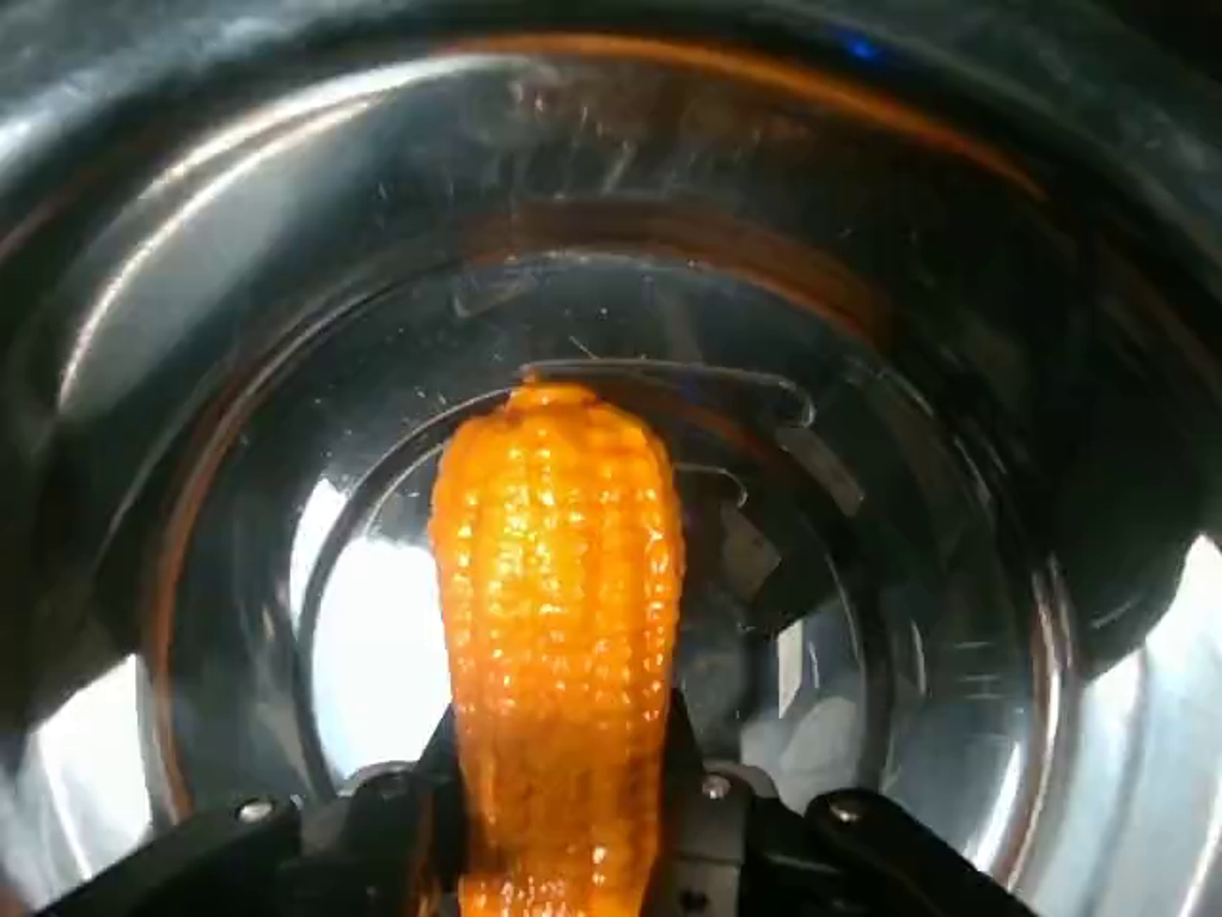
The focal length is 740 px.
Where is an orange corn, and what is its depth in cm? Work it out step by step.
Pixel: (558, 539)
Opposite edges: (449, 650), (671, 650)
Span in the image = 671 - 449 = 222 px
Physical span ≈ 3.5 cm
Distance = focal length · physical span / span in the image = 740 · 3.5 / 222 = 11.7 cm
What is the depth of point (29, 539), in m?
0.15
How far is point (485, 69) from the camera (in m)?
0.12
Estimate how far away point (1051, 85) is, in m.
0.08
